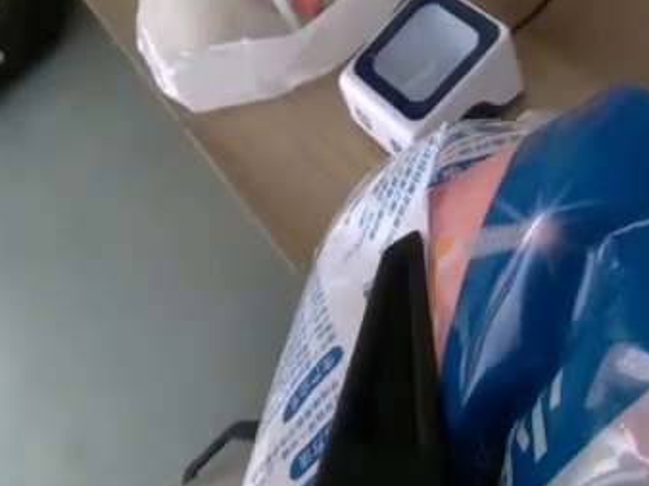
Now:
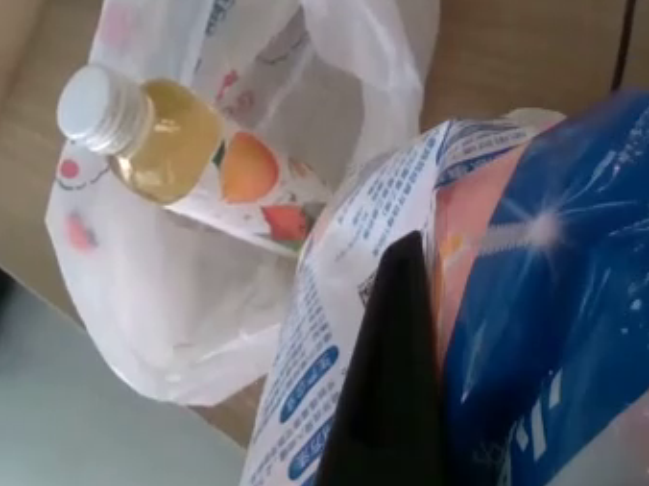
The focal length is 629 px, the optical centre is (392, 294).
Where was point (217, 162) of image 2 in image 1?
out of view
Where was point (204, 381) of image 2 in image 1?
[205, 63]
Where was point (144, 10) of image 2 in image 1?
out of view
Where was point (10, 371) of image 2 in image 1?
out of view
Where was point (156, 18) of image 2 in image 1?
out of view
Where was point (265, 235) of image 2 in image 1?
out of view
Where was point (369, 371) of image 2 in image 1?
on the gripper
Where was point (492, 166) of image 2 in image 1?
on the gripper
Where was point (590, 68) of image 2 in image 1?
out of view
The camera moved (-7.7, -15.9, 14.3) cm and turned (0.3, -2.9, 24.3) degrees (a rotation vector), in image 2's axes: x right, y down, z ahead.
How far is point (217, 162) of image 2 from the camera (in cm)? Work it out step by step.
In image 1: out of view, so can't triangulate
Depth ≈ 33.7 cm
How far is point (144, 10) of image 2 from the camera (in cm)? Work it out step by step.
In image 1: out of view, so can't triangulate
Depth ≈ 36.6 cm
